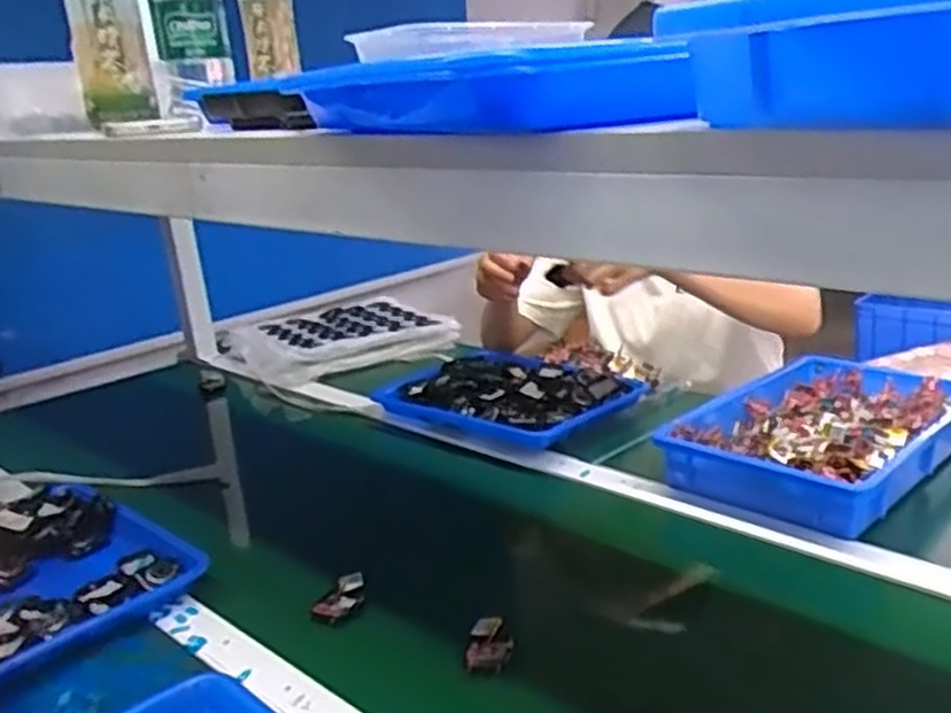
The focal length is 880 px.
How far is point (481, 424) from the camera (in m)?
1.214
